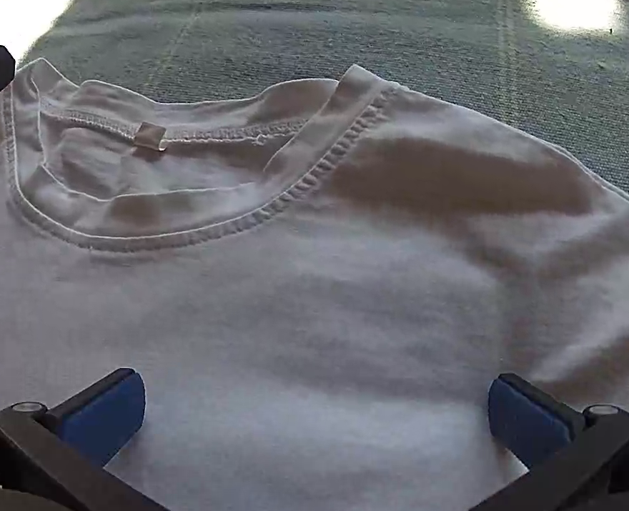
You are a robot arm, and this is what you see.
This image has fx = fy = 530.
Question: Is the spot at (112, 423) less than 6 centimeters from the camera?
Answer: No.

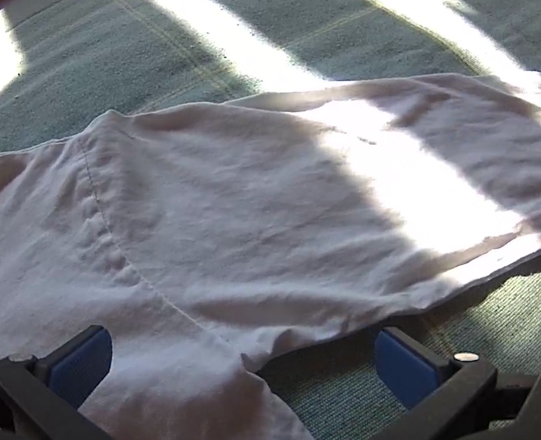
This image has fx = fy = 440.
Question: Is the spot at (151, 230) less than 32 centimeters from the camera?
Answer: Yes.

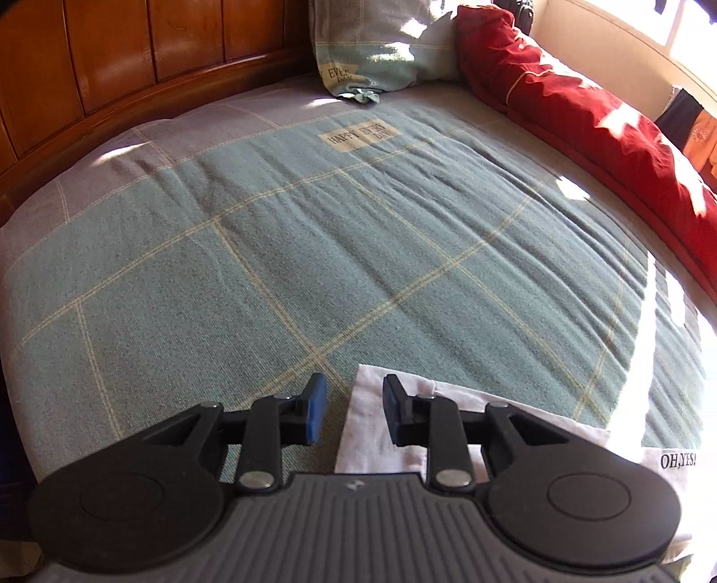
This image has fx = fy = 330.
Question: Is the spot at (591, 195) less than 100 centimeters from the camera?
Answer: Yes.

